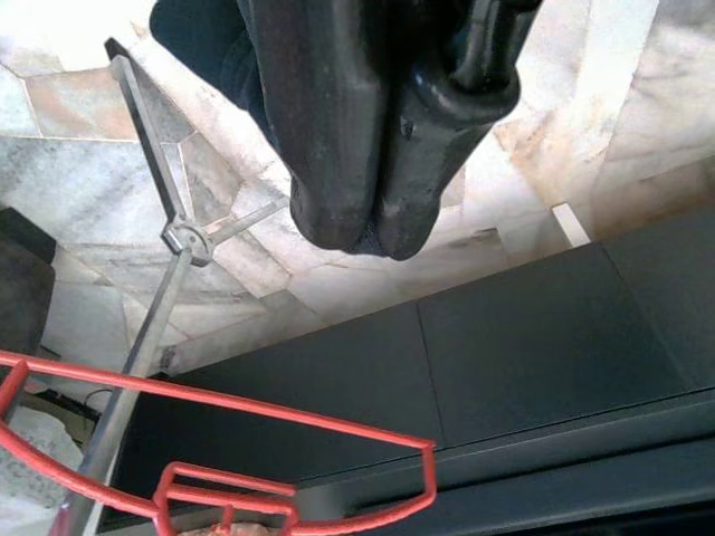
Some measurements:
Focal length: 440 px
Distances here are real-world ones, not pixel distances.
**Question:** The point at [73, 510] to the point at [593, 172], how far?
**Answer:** 95.3 cm

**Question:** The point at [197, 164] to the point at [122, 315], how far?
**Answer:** 53.8 cm

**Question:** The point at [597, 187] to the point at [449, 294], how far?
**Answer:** 39.5 cm

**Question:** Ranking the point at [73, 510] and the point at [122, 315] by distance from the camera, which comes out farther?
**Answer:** The point at [122, 315]

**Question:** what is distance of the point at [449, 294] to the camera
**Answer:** 81.4 cm

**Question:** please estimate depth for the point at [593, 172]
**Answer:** 87.9 cm

